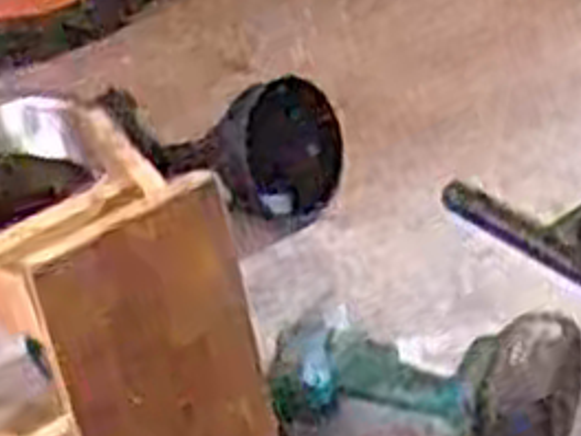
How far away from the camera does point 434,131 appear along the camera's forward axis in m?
1.782

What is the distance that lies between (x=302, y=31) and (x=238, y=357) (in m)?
0.787

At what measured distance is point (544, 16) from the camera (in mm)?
1935

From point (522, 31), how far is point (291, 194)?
17.88 inches

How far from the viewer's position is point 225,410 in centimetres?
124.8

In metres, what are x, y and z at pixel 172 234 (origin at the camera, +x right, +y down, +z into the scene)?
(-0.086, 0.012, 1.177)

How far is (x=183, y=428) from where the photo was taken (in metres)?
1.247

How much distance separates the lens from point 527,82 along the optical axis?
74.38 inches

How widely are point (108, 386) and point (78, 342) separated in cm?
4.6

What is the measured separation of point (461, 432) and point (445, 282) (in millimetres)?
226

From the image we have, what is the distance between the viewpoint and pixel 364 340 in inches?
52.49

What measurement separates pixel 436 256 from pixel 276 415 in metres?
0.278

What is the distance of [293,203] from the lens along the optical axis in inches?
64.56

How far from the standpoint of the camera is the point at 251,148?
1.598 m

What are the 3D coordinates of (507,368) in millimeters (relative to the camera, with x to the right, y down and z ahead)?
(170, 119, 1253)

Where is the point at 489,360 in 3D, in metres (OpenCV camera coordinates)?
(0.158, 0.113, 1.267)

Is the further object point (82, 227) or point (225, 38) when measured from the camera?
point (225, 38)

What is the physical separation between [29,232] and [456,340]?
38.9 centimetres

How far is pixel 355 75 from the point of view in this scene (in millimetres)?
1900
